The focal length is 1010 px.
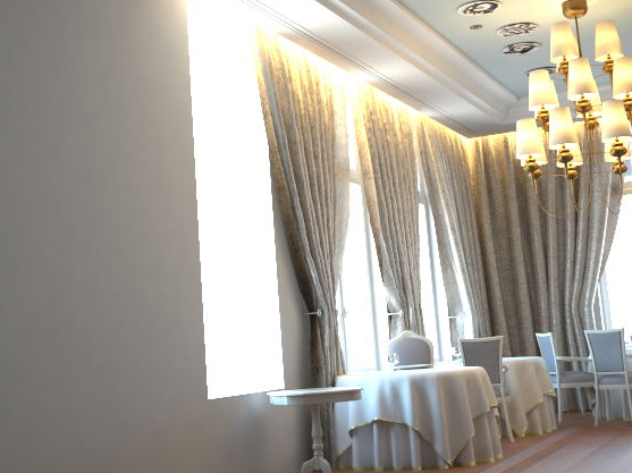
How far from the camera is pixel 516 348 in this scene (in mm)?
15006

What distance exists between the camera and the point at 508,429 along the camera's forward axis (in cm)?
1082

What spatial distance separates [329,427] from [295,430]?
33cm

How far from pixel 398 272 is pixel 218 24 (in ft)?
13.6

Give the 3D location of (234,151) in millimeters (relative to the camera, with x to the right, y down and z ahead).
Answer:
(-787, -819, 9628)

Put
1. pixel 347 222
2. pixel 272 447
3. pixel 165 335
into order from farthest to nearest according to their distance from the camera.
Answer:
1. pixel 347 222
2. pixel 272 447
3. pixel 165 335

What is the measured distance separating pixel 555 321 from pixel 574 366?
1083 mm

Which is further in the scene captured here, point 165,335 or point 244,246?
point 244,246

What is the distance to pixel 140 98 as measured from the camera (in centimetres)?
754

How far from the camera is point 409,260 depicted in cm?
1214

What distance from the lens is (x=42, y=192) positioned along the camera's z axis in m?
6.38

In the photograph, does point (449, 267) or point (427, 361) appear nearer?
point (427, 361)

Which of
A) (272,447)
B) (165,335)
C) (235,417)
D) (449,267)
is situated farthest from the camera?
(449,267)

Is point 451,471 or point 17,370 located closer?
point 17,370

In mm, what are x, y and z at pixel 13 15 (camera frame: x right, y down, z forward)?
(-1938, -1415, 6280)

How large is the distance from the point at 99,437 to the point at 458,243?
26.0 ft

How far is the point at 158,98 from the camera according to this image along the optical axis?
7778mm

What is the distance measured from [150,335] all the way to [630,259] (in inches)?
611

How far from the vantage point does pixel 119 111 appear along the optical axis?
7.27 meters

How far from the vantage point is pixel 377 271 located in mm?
11979

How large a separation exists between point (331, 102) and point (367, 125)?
103cm

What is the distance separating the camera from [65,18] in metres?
6.78

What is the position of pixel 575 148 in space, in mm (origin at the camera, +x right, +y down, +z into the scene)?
(2607, -896, 10261)
